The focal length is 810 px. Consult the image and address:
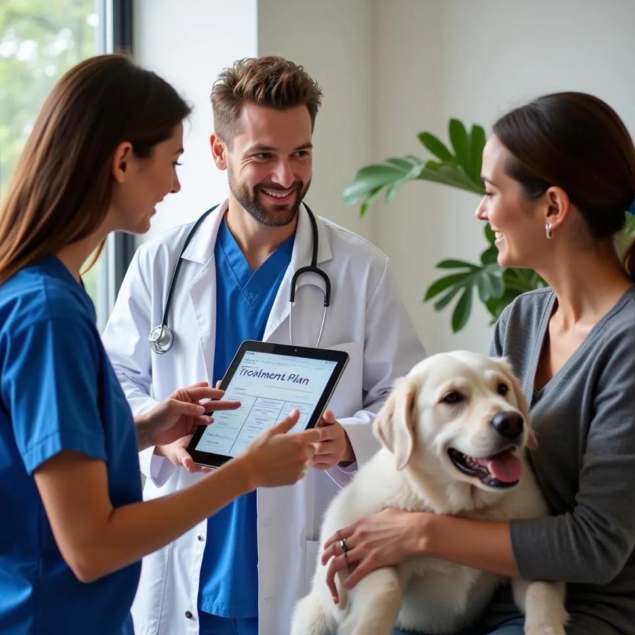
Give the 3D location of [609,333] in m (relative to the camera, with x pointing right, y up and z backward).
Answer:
(0.48, -0.03, -1.34)

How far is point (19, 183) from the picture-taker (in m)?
1.18

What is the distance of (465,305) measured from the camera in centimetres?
272

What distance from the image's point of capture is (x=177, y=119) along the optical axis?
1293 mm

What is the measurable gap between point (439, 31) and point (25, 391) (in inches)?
110

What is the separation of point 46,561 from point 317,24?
2499 millimetres

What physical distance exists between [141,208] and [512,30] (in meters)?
2.40

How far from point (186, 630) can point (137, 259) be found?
898 mm

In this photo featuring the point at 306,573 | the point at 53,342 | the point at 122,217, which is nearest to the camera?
the point at 53,342

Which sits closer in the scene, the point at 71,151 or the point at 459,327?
the point at 71,151

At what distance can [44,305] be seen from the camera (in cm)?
107

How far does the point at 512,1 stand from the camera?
3201mm

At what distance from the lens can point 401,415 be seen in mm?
1396

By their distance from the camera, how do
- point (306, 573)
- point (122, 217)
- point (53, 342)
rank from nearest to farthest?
1. point (53, 342)
2. point (122, 217)
3. point (306, 573)

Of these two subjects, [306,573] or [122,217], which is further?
[306,573]

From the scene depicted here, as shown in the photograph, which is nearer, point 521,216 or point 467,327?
point 521,216

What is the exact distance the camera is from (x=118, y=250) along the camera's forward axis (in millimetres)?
3038

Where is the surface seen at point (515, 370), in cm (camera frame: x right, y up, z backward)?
(38, -10, -157)

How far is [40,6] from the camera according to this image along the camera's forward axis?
8.86 feet

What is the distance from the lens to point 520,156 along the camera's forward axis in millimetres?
1438

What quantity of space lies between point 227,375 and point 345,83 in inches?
78.9

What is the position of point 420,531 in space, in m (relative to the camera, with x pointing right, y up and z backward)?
(0.17, -0.35, -1.35)

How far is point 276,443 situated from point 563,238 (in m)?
0.65
